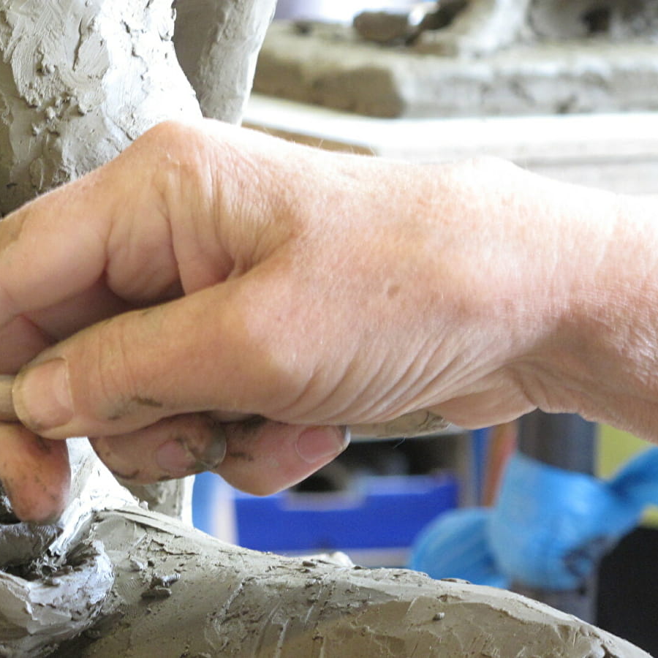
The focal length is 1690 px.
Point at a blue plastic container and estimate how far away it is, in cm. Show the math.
Location: (344, 514)
Edge pixels: (236, 531), (456, 500)
Size in pixels = sqrt((456 - 236)^2 + (531 - 500)^2) = 222 px
Actual size: about 12.9 cm
Depth = focal length * actual size / size in pixels = 1690 * 12.9 / 222 = 98.2 cm
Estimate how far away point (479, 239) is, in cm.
36.4
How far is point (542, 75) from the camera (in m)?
0.861
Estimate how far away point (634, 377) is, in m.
0.384
